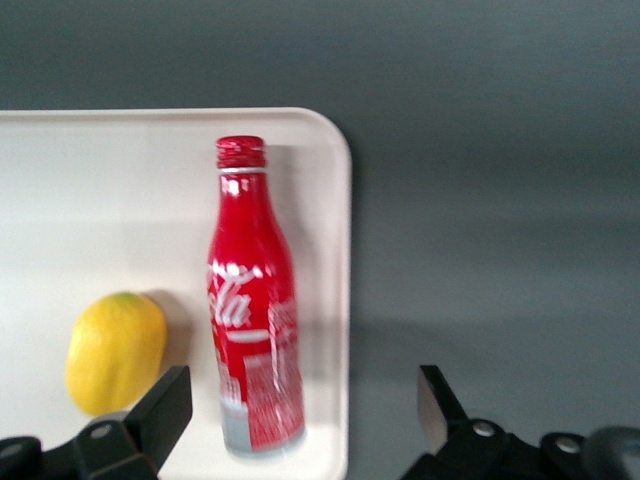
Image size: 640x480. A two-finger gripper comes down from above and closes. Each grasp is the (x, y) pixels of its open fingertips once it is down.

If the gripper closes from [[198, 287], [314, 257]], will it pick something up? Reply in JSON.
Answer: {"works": true}

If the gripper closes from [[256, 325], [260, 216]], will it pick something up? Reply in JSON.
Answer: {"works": false, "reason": "too_narrow"}

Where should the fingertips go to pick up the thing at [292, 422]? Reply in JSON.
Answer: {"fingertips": [[203, 298], [315, 294]]}

